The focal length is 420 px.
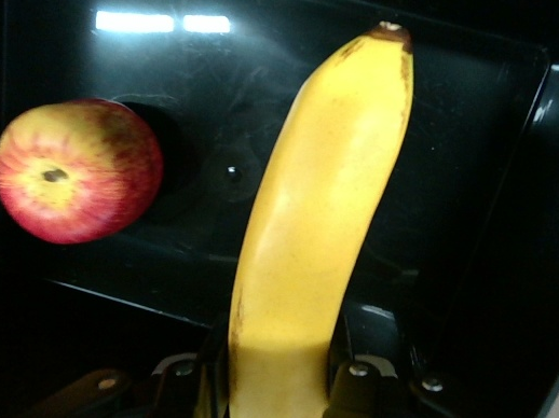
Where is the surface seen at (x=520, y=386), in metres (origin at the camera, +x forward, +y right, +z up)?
(0.182, 0.108, -0.080)

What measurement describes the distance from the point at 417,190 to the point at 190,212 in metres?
0.138

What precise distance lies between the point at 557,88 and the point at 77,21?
0.861ft

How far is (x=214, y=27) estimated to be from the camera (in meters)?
0.227

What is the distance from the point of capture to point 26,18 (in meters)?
0.247

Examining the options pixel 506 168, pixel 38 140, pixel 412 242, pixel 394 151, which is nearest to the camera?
pixel 394 151

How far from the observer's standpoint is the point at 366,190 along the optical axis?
0.120 metres

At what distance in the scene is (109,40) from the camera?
24.1 cm

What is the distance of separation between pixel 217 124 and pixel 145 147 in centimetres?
4.6

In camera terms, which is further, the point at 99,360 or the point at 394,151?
the point at 99,360

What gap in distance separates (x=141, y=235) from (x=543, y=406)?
0.771 ft

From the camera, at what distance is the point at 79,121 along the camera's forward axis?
0.643ft

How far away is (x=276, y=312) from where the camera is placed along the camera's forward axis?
12.9 centimetres

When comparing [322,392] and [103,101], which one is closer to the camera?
[322,392]

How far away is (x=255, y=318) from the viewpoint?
0.424 ft

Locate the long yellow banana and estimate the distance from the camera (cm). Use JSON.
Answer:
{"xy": [311, 242], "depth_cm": 12.3}

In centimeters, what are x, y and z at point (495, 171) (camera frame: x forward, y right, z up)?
(22.2, 12.0, 2.1)

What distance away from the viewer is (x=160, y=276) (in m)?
0.284
